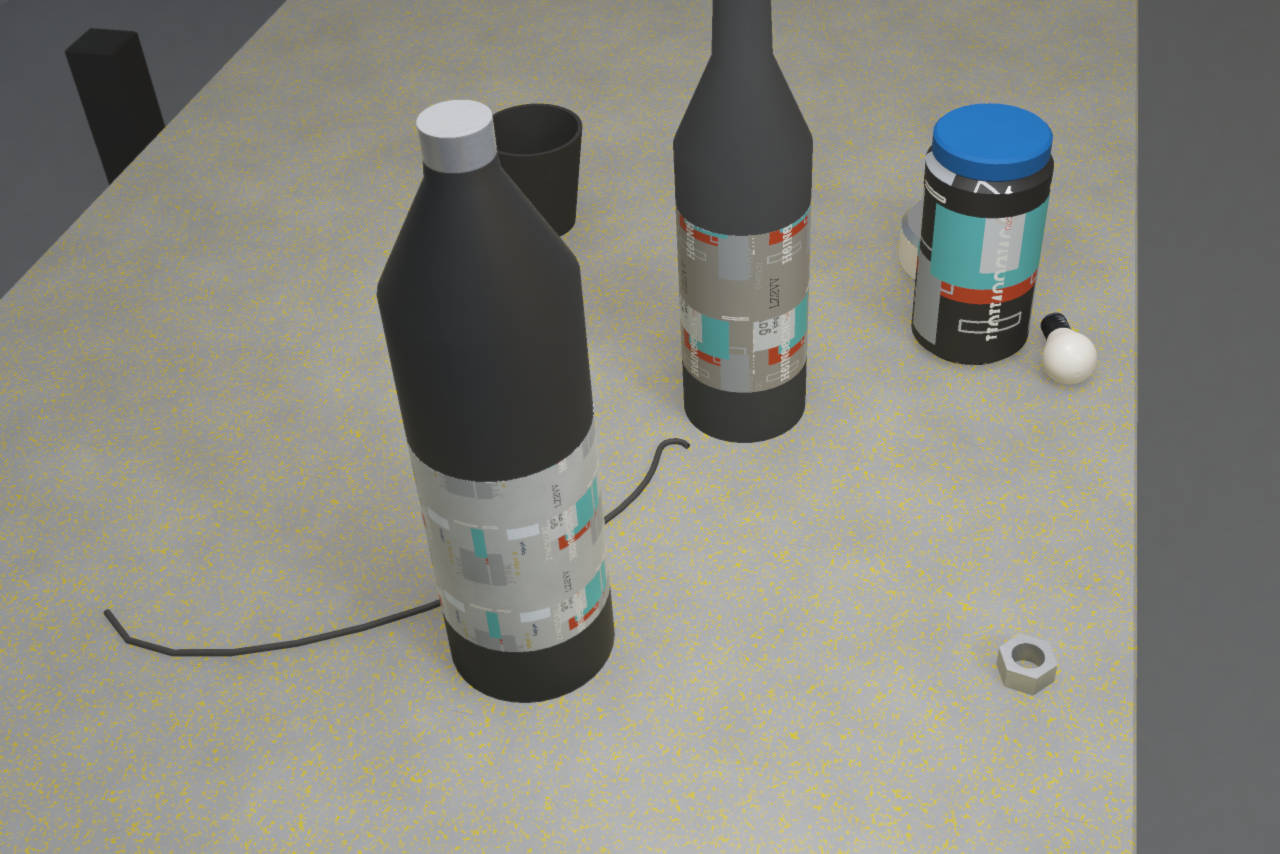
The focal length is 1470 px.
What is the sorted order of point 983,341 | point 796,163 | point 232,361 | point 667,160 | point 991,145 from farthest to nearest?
point 667,160 > point 232,361 > point 983,341 > point 991,145 > point 796,163

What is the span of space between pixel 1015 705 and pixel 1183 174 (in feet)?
7.636

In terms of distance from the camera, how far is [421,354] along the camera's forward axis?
612mm

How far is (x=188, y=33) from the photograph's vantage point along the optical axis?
349.6cm

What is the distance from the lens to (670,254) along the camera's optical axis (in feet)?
3.444

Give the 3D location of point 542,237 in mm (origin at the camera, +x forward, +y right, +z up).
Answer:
(612, -40, 79)

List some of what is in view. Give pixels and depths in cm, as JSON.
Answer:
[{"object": "nut", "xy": [1029, 653], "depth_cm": 75.3}, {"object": "jar", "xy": [981, 232], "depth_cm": 86.7}]

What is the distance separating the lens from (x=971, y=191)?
2.793 ft

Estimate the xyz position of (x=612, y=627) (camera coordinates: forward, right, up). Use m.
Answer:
(0.773, -0.014, -0.105)

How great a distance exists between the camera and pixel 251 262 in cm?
107.0

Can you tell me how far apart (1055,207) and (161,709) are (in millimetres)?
699

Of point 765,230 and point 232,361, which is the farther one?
point 232,361

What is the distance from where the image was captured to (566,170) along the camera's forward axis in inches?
40.75

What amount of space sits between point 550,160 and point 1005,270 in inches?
12.78

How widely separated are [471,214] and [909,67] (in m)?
0.746

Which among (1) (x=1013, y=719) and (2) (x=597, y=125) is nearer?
(1) (x=1013, y=719)

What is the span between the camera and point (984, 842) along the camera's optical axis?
0.678 m

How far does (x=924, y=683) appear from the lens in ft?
2.459
